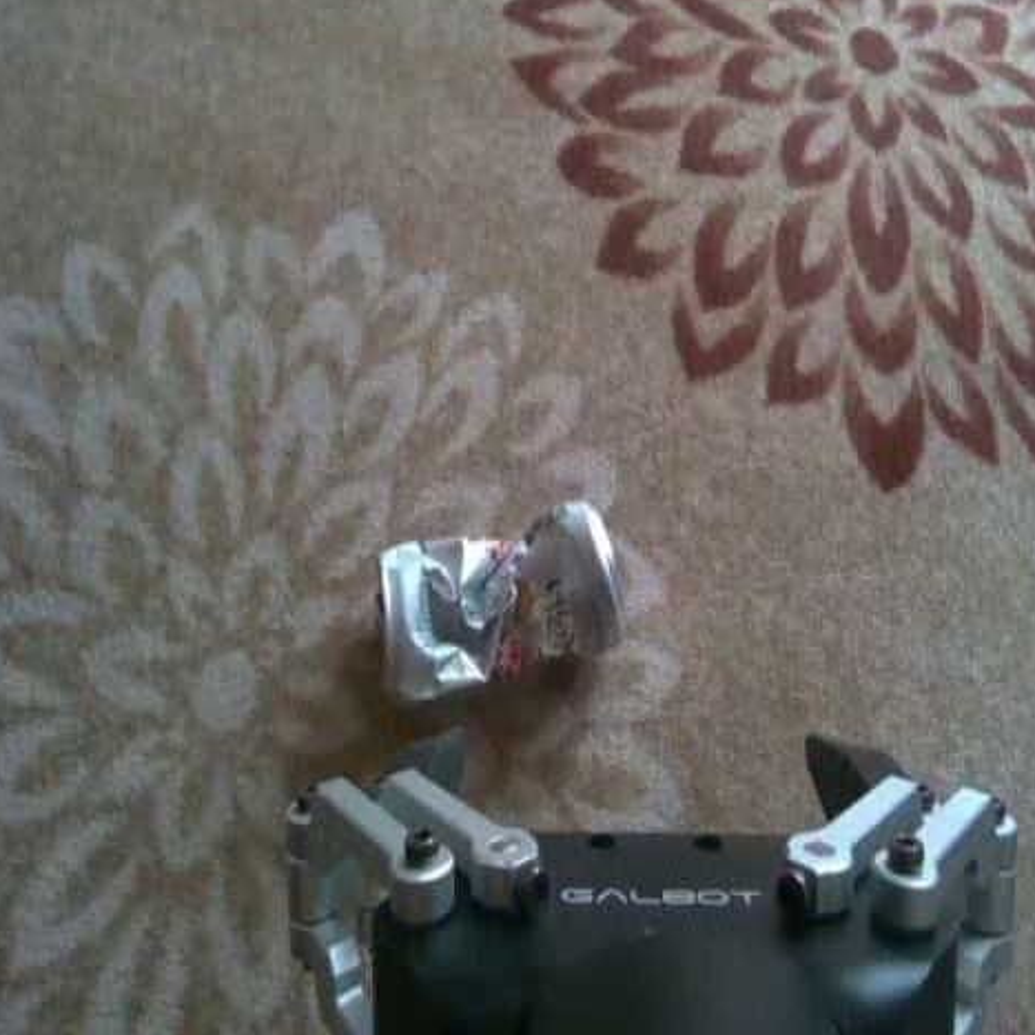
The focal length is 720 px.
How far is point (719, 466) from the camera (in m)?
0.407
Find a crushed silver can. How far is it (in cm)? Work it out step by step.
Pixel: (499, 608)
Endpoints: (382, 632), (614, 575)
Apparent size = √((614 − 382)² + (632 − 575)²) = 239 px
Real size ≈ 10.5 cm
Distance from the camera = focal length × real size ÷ apparent size = 720 × 10.5 ÷ 239 = 31.6 cm
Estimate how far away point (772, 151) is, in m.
0.498
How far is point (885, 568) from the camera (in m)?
0.400
